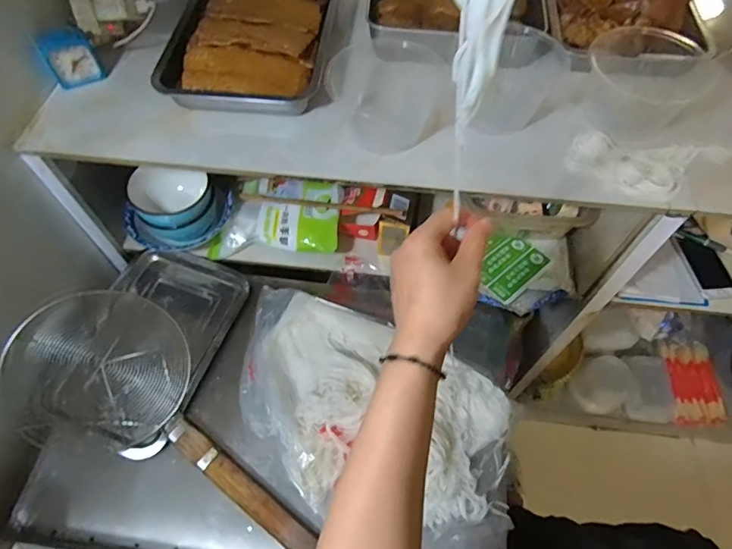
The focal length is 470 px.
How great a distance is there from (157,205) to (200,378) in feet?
0.947

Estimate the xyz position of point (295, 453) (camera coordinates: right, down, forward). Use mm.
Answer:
(-91, 232, 606)

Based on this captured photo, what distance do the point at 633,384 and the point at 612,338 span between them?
0.154 m

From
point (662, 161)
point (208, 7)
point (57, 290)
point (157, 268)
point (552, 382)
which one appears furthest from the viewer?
point (552, 382)

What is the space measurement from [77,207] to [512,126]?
61.5 centimetres

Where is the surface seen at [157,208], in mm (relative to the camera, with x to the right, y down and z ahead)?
(-335, -106, 754)

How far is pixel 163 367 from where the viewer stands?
659 mm

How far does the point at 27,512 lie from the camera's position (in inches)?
23.15

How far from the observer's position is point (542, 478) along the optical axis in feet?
4.090

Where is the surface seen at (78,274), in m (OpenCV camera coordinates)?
(-0.463, 0.001, 0.754)

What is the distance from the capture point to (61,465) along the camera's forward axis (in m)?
0.607

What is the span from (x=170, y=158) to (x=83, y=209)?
21.4cm

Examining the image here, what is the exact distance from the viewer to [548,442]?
1286 mm

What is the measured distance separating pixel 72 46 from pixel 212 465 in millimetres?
565

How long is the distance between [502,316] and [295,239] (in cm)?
34.4

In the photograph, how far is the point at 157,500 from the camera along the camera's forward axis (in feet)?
1.955

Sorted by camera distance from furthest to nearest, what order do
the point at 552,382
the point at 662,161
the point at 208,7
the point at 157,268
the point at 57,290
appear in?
the point at 552,382 → the point at 157,268 → the point at 57,290 → the point at 208,7 → the point at 662,161

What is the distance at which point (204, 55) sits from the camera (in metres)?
0.585

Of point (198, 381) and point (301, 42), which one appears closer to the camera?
point (301, 42)

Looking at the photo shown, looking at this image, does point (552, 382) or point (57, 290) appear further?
point (552, 382)

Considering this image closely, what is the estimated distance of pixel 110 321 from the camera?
720 millimetres

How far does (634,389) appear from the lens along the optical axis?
1.122 metres
